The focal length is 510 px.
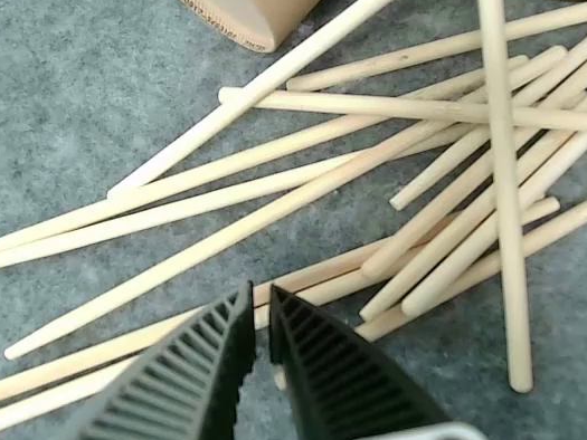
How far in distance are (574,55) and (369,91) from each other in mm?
62

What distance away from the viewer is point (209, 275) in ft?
0.54

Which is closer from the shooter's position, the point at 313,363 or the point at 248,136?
the point at 313,363

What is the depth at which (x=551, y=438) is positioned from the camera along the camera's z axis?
0.15 meters

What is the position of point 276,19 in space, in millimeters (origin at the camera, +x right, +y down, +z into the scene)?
(-5, -63, 159)

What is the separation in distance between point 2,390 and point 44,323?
0.02 meters

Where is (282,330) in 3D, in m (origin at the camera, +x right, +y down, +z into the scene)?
(-0.003, 0.025, 0.117)

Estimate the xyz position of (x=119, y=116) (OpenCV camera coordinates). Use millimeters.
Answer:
(-62, -37, 182)

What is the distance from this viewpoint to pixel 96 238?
0.16 m

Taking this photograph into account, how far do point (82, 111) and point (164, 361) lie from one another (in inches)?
4.65

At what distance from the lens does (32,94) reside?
0.608 feet

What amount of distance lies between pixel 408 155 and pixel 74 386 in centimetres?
12.3

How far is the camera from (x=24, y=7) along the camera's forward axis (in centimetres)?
18.9

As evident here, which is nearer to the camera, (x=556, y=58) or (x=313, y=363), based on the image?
(x=313, y=363)

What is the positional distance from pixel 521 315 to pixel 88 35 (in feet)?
0.56

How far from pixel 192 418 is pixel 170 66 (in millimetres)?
134

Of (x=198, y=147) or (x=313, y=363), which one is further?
(x=198, y=147)

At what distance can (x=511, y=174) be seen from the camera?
13.6cm

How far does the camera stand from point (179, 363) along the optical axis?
3.88 inches

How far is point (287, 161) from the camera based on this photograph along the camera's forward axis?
16.4cm

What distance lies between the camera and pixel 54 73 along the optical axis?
18.6 cm
